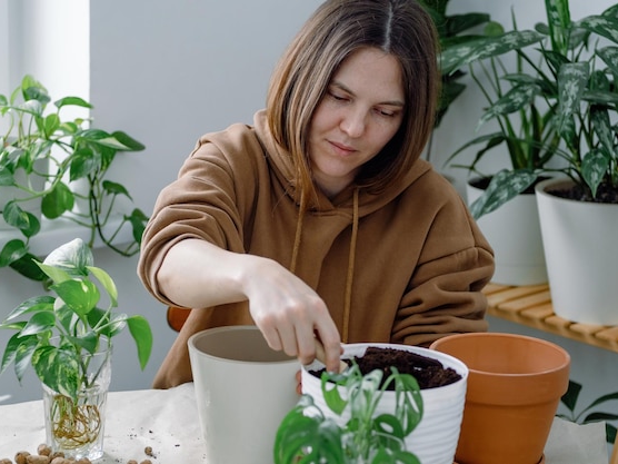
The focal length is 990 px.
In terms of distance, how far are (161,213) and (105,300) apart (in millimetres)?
904

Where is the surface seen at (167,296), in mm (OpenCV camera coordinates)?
(-172, 78, 1198)

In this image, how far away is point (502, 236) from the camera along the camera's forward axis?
2.10 m

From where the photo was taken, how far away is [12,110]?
2021 mm

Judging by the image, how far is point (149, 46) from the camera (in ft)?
6.64

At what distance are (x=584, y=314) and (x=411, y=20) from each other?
797mm

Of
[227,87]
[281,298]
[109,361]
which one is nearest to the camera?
[281,298]

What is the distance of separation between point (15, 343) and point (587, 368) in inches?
59.5

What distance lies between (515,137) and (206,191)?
3.30ft

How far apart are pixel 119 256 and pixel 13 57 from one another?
473mm

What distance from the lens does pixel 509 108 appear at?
74.3 inches

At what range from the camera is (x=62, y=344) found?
1071mm

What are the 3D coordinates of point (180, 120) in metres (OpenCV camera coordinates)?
(-0.27, -0.24, 2.11)

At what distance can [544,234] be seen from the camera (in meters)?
1.94

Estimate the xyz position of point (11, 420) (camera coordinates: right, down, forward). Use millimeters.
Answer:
(-348, 220, 1155)

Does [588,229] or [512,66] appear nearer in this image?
[588,229]

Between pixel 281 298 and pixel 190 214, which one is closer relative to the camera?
pixel 281 298

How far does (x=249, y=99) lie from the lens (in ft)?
7.34

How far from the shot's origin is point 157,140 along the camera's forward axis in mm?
2081

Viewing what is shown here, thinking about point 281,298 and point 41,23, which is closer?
point 281,298

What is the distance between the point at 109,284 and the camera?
3.67 feet

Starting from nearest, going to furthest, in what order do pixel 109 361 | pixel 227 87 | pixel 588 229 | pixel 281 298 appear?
pixel 281 298, pixel 109 361, pixel 588 229, pixel 227 87

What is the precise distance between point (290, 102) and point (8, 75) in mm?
924
